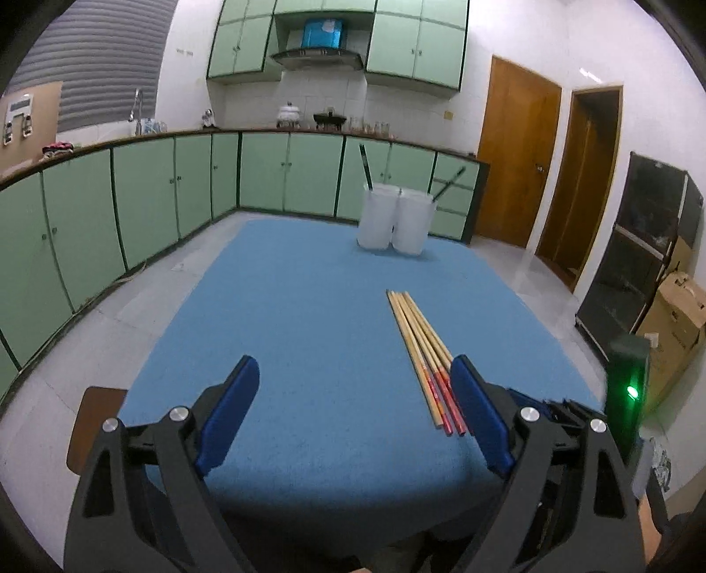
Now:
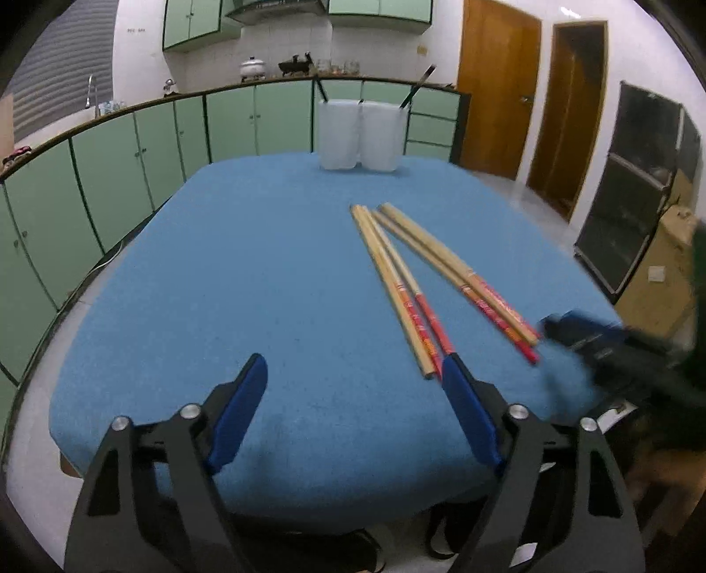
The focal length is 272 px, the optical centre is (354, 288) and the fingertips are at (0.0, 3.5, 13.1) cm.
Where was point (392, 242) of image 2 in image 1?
[418, 327]
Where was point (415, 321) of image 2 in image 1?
[433, 391]
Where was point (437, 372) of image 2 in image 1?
[444, 425]
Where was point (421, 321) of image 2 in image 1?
[436, 391]
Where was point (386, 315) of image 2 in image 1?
[411, 385]
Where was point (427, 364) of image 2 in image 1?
[439, 419]
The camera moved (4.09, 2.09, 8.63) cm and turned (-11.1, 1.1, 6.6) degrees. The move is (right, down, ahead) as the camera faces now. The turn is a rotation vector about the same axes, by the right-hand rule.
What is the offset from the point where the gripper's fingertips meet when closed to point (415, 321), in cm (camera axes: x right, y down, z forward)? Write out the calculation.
Same point in image 1: (433, 391)
Lens distortion: too large to triangulate
Depth by eye ≈ 18.4 cm
Right of the camera = (x − centre x) × depth / focal length = (415 − 354) × 18.4 / 272 = 4.1 cm
Down from the camera = (y − centre y) × depth / focal length = (321 − 288) × 18.4 / 272 = 2.2 cm
From the fingertips = (right, down, depth) − fingertips = (4.1, 2.2, 18.4) − (0.0, 3.5, 13.1) = (4.1, -1.3, 5.3) cm
If I closed now, would that point be between the fingertips? no
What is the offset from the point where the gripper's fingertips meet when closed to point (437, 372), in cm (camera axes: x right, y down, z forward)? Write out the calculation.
Same point in image 1: (444, 425)
Lens distortion: too large to triangulate
Depth by eye ≈ 15.9 cm
Right of the camera ≈ 5.2 cm
Down from the camera ≈ 5.3 cm
From the fingertips = (right, down, depth) − fingertips = (5.2, 5.3, 15.9) − (0.0, 3.5, 13.1) = (5.2, 1.8, 2.8) cm
If I closed now, would that point be between the fingertips? no
